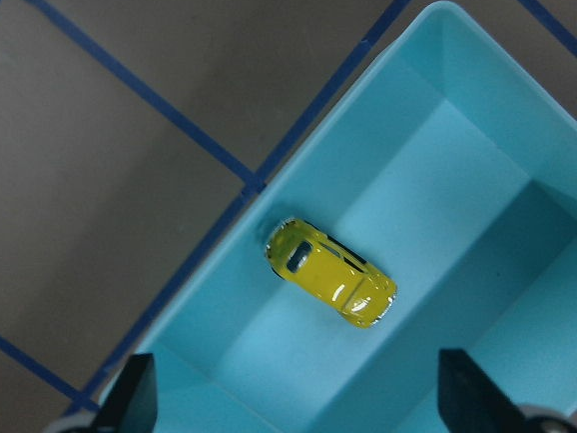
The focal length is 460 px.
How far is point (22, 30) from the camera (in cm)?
36.9
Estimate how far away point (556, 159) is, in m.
0.332
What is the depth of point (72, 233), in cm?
39.1
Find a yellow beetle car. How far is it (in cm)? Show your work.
Pixel: (309, 258)
Edges: (272, 234), (386, 310)
Span in pixels = sqrt((386 - 272)^2 + (310 - 234)^2) = 137 px
Physical span ≈ 10.9 cm
Depth = focal length * physical span / span in pixels = 460 * 10.9 / 137 = 36.6 cm
